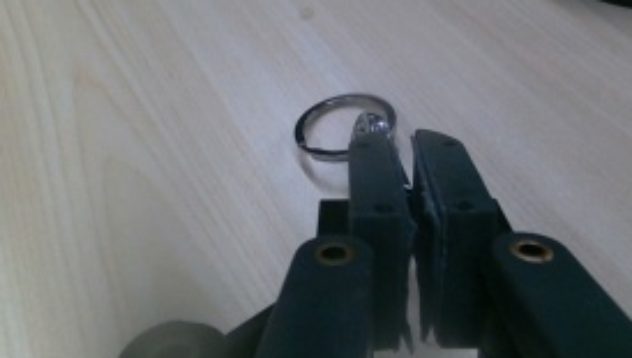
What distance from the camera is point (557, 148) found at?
0.452ft

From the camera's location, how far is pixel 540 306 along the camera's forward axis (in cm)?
5.8

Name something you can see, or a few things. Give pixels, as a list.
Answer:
- metal key ring [344,125]

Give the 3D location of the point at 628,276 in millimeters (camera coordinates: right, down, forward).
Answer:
(77, 24, 119)

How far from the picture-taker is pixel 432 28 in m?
0.17

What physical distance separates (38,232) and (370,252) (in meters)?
0.12

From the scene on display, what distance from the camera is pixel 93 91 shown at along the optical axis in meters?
0.17

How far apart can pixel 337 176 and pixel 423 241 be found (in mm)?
60

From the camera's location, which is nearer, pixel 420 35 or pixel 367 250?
pixel 367 250

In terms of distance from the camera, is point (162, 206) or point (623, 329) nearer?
point (623, 329)

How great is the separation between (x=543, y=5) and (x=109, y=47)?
15.5 cm

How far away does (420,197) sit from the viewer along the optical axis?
8.9 centimetres

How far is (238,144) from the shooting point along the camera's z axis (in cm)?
15.5

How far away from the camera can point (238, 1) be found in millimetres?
188

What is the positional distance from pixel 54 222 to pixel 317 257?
11.0 cm

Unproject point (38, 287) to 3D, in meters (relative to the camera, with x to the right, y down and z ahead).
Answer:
(-0.074, 0.029, 0.143)

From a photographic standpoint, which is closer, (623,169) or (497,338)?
(497,338)

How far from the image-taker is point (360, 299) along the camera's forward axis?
6.2 cm
